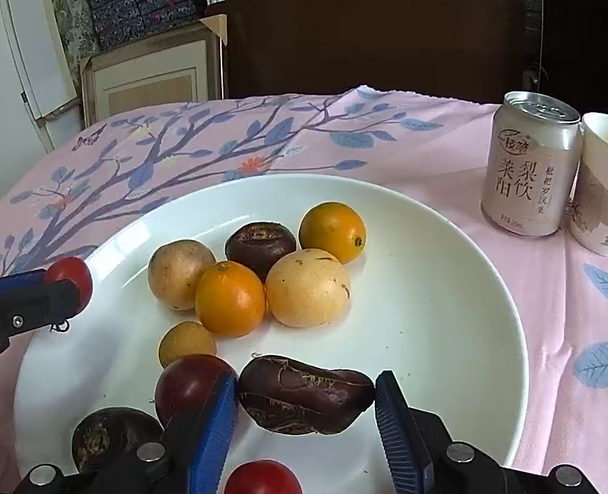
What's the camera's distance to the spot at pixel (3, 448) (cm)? The spot at pixel (3, 448) sits about 15 centimetres away.
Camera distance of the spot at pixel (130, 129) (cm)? The camera is 49 centimetres from the spot at pixel (130, 129).
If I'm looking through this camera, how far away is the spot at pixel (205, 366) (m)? That's 0.14 metres.
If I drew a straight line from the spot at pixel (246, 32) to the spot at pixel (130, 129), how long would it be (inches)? I'd say 27 inches.
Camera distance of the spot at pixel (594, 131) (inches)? 7 inches from the camera.
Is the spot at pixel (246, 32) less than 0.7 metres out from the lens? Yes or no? no
